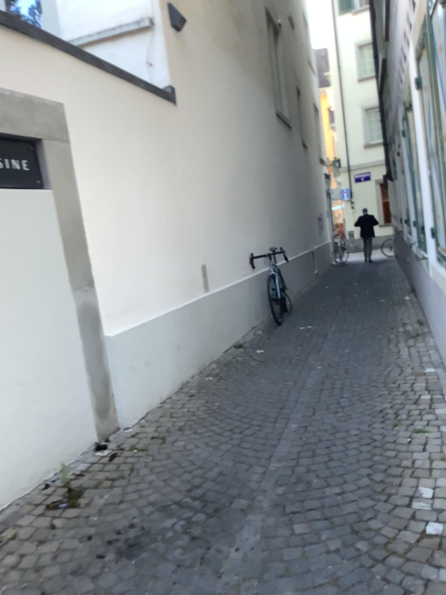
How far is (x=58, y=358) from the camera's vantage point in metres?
2.86

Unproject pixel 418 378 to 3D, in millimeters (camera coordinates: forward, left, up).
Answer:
(3549, -1416, -634)

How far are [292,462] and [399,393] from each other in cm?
113

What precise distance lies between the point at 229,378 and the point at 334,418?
1.31m

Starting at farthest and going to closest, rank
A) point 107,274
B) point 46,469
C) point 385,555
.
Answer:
point 107,274, point 46,469, point 385,555

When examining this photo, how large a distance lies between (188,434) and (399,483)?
137 cm

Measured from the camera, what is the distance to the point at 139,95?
4.04m

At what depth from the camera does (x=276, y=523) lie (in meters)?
2.10

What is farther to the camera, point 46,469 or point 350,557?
point 46,469

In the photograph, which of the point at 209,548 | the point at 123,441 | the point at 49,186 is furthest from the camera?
the point at 123,441

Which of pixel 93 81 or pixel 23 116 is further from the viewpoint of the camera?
pixel 93 81

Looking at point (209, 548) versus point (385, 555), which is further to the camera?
point (209, 548)

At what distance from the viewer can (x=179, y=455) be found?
2.84 metres

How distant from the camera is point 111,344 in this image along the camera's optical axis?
330 cm

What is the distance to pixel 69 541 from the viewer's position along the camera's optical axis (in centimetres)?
210

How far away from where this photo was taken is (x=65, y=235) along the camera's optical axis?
9.77ft

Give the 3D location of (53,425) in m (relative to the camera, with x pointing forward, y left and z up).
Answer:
(2.78, 0.95, -0.76)

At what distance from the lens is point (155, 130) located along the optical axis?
14.0 ft

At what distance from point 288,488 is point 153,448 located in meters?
0.94

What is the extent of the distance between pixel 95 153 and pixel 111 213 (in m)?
0.42

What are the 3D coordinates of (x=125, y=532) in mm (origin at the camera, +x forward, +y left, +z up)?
(2141, 420, -1050)

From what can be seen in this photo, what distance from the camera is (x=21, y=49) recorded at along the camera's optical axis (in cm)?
277

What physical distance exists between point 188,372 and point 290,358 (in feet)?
3.39
